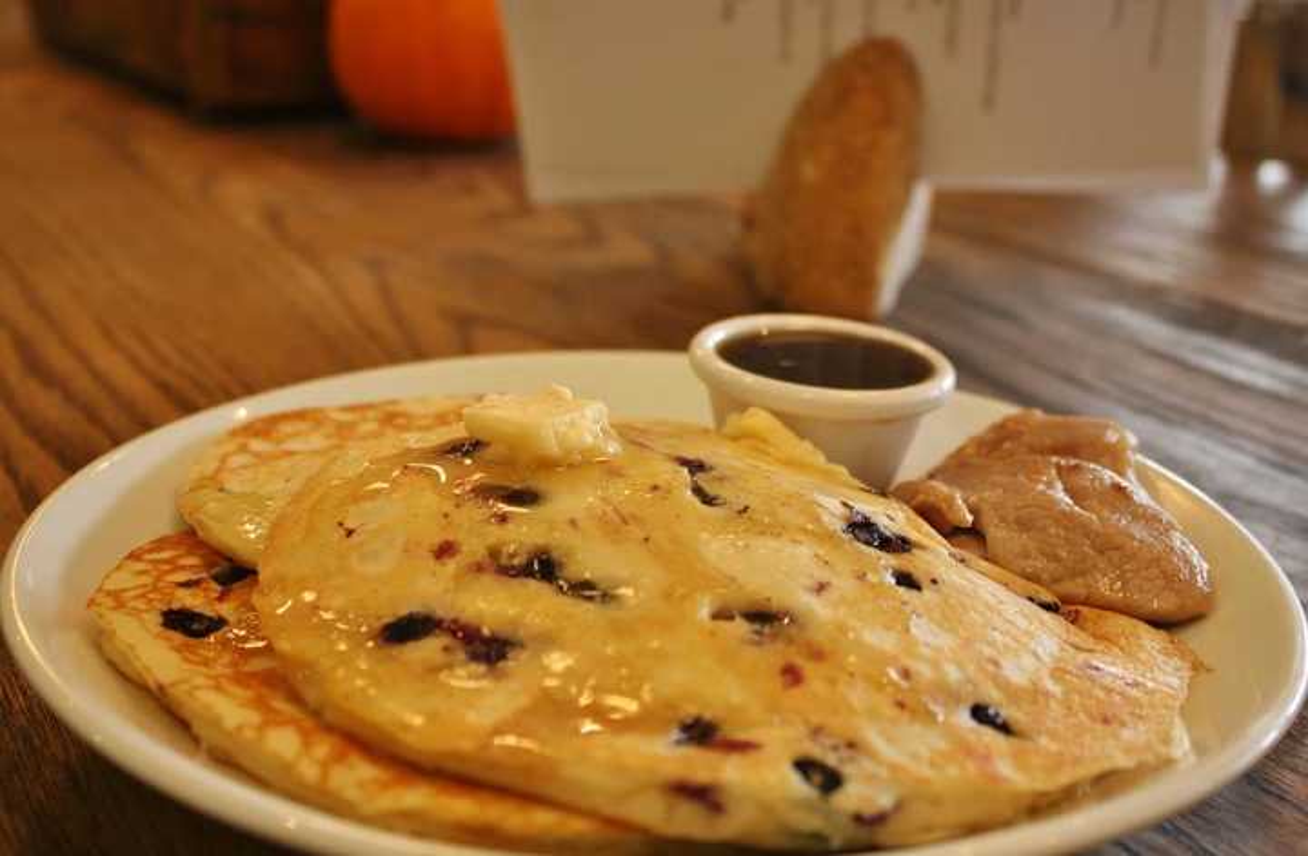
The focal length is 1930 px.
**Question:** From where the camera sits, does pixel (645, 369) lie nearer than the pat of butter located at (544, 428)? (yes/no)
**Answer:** No

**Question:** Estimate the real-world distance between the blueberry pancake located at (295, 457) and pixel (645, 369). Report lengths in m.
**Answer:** 0.128 m

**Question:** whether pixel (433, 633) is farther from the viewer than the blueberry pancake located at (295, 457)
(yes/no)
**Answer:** No

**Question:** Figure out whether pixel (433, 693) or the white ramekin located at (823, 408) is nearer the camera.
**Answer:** Pixel (433, 693)

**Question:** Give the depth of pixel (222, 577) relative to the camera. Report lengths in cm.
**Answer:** 43.6 cm

